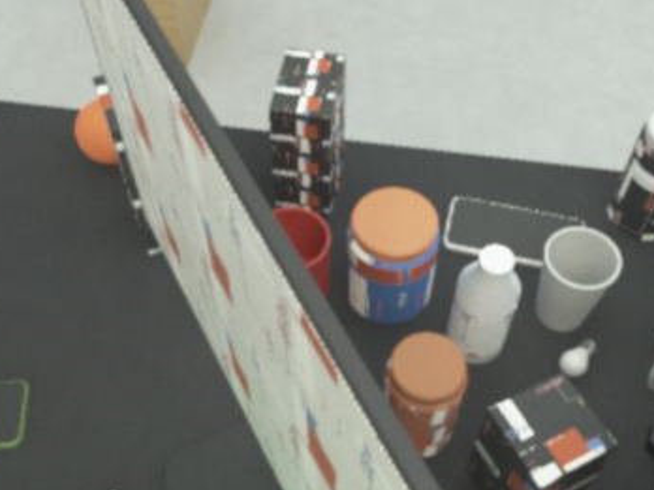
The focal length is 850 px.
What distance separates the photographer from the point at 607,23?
2.384 m

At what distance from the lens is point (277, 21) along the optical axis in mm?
2394

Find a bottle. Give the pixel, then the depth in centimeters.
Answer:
[483,305], 76.6 centimeters

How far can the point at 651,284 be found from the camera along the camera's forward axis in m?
0.903

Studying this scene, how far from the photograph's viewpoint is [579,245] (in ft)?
2.758

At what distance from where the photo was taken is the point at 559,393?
681mm

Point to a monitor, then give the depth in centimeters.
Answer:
(333, 474), 41.1 centimeters
